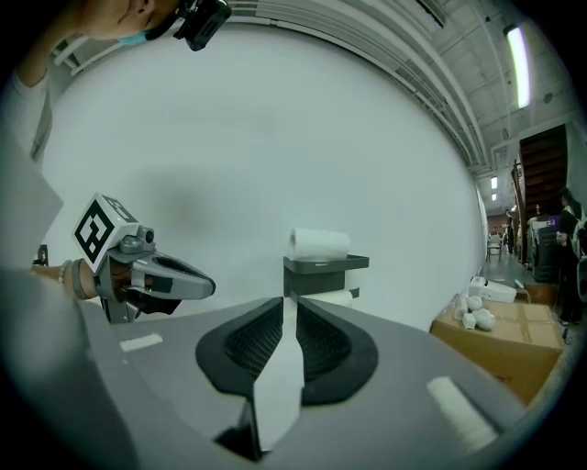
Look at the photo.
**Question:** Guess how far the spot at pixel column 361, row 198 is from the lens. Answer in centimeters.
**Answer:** 36.3 cm.

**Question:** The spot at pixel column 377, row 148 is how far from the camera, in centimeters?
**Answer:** 40.3 cm.

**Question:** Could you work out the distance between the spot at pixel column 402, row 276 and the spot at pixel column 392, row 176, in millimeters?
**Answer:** 346 mm.

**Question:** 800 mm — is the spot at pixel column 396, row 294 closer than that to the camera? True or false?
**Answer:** True.

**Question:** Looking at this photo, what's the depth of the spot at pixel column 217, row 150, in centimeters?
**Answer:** 27.7 cm.

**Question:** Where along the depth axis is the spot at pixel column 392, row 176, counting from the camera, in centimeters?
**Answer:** 40.8 cm.

